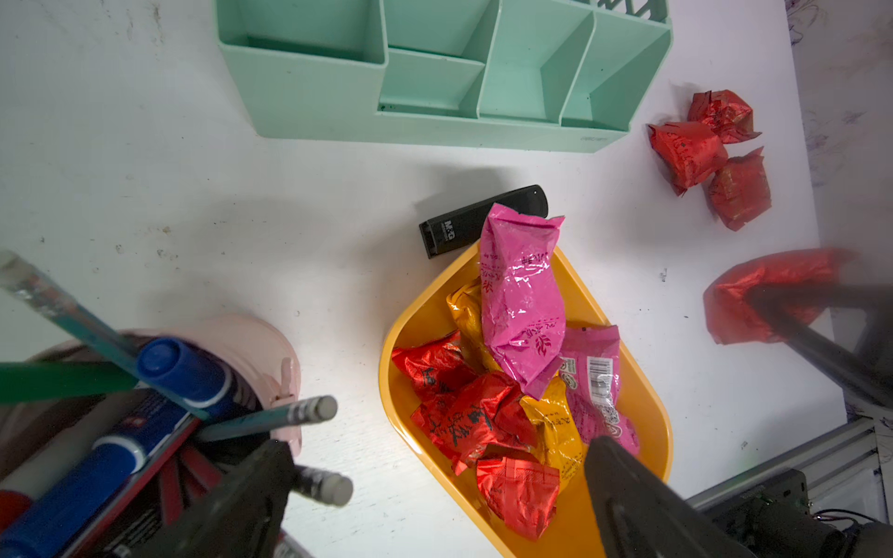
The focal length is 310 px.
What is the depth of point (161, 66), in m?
0.218
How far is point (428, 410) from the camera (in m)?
0.215
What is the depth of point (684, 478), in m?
0.354
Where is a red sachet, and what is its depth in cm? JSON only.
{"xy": [516, 485], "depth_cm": 20.9}
